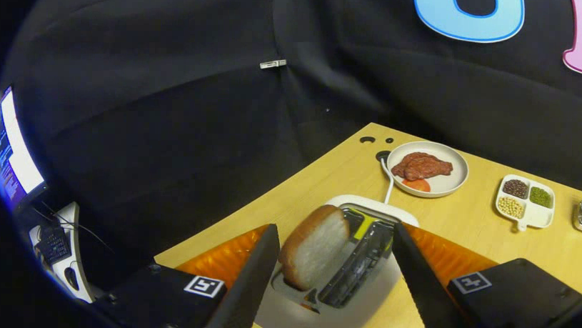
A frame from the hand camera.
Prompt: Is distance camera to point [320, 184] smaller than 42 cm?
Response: no

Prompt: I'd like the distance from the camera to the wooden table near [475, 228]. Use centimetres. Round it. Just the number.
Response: 32

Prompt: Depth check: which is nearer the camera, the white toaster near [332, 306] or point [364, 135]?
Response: white toaster near [332, 306]

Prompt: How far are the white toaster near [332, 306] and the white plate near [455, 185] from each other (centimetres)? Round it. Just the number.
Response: 43

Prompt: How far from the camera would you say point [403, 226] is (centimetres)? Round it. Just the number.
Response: 13

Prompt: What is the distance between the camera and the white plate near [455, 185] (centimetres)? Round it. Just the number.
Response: 42

